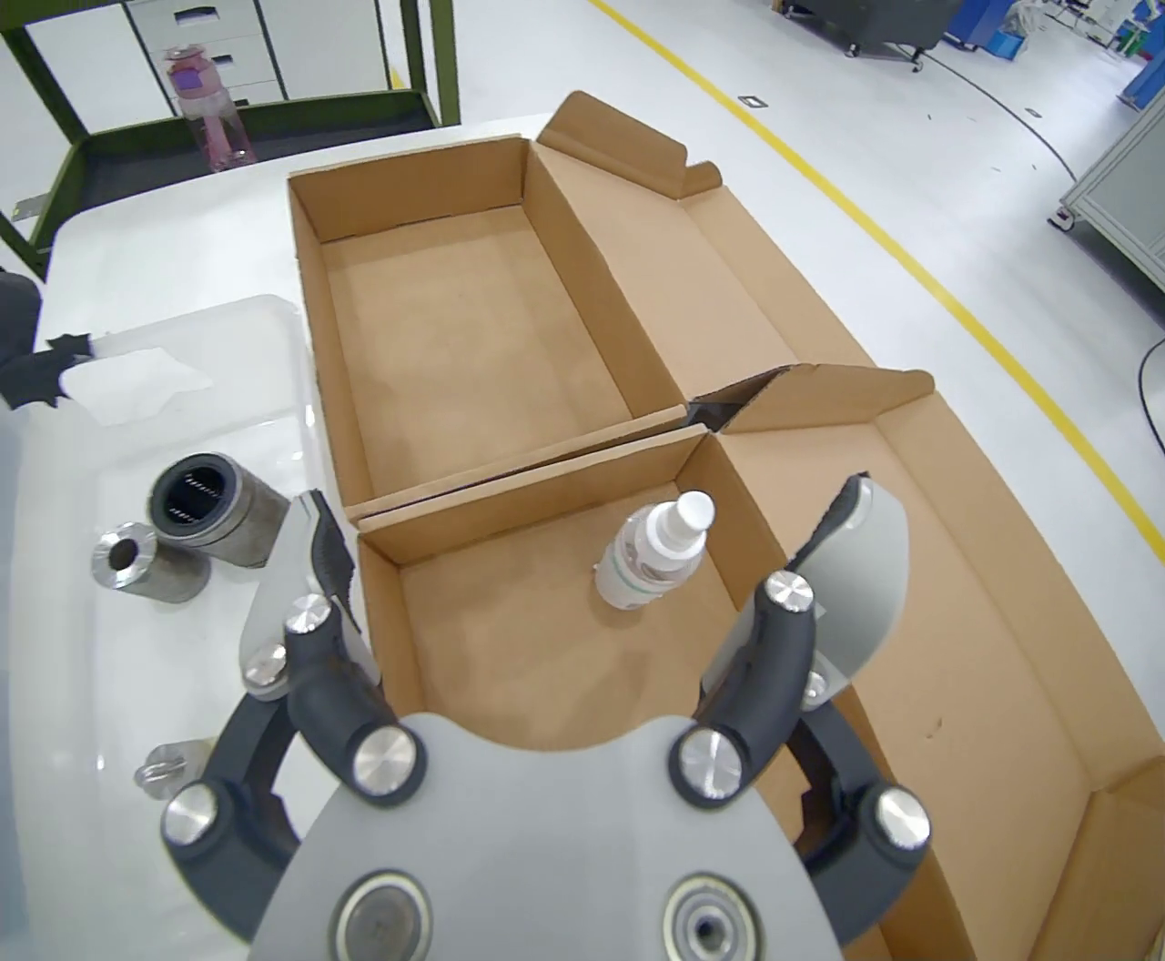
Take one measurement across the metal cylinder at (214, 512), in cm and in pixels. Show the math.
True size ≈ 5.3 cm
Opposite edges: (200, 552), (234, 459)
Size in the image = √((234 − 200)² + (552 − 459)²) = 99 px
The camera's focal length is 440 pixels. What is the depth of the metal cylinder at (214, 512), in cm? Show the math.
Distance from the camera = focal length × true size ÷ size in the image = 440 × 5.3 ÷ 99 = 23.6 cm
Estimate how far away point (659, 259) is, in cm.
37.8
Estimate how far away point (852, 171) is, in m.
1.735
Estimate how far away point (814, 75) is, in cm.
218.4
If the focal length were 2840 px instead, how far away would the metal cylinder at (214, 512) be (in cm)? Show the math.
Distance from the camera = focal length × true size ÷ size in the image = 2840 × 5.3 ÷ 99 = 152.0 cm
